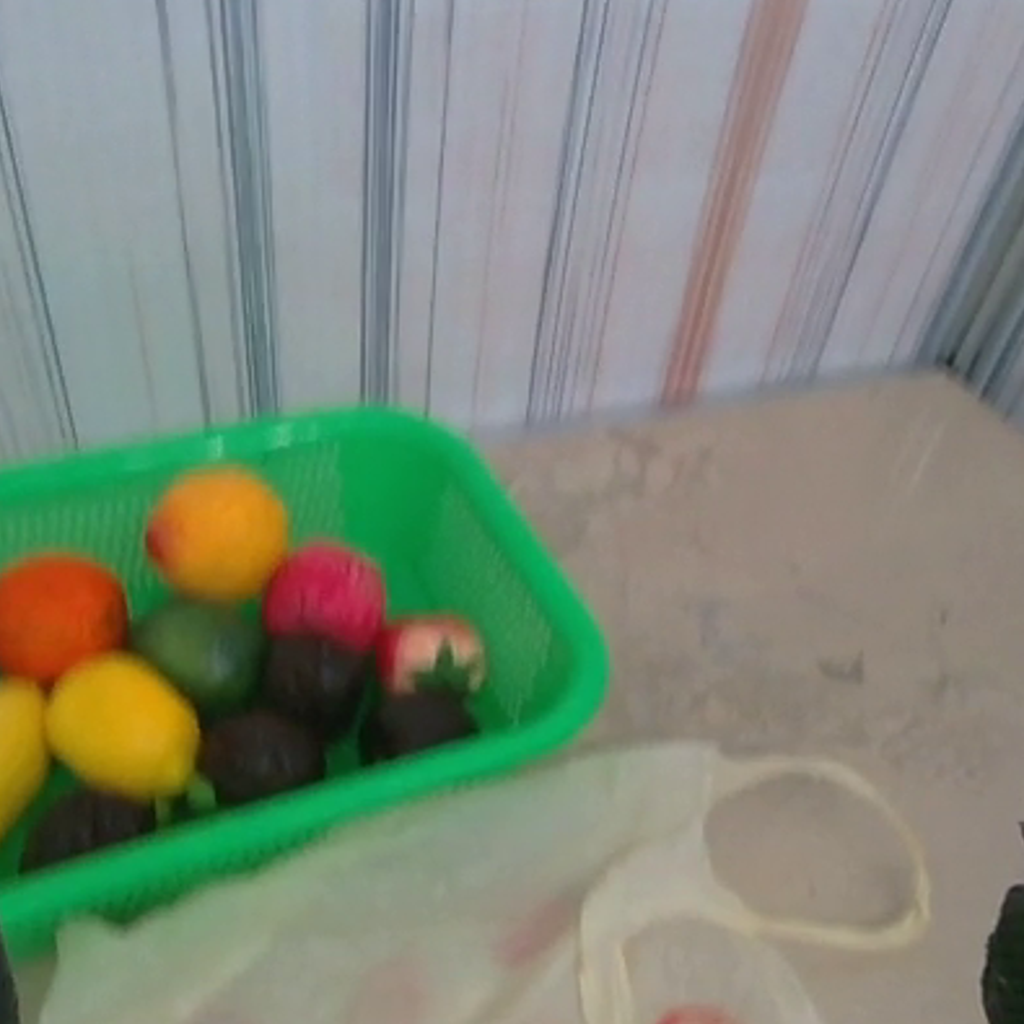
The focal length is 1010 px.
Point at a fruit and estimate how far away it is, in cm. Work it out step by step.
Pixel: (154, 683)
Edge pixels: (63, 677), (188, 786)
Size in pixels = sqrt((188 - 63)^2 + (786 - 677)^2) = 166 px
Real size ≈ 8.2 cm
Depth = focal length * real size / size in pixels = 1010 * 8.2 / 166 = 49.9 cm
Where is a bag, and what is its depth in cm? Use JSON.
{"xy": [335, 1020], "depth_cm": 44.4}
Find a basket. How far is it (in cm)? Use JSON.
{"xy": [556, 618], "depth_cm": 50.3}
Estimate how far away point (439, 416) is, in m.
0.77
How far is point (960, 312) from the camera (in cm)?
90.1
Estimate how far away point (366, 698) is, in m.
0.54
